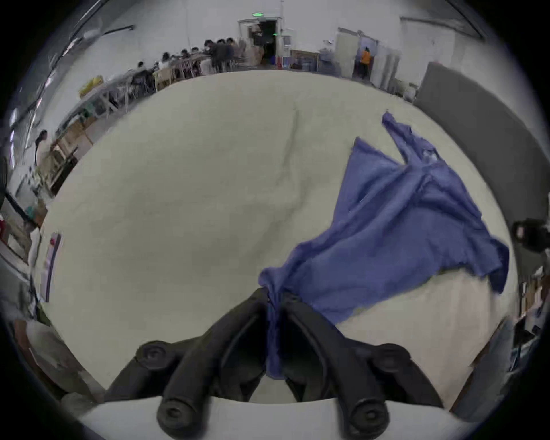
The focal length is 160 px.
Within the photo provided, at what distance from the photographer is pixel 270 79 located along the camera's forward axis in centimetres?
53.2

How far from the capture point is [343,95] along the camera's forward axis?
18.77 inches

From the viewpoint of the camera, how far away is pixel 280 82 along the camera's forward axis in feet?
1.66

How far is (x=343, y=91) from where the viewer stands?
0.52 meters

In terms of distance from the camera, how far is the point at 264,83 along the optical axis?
0.49 metres

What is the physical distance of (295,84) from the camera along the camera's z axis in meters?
0.50

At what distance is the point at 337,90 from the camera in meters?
0.51

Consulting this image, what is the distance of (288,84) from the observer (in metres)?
0.49

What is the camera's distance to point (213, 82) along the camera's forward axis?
525 mm
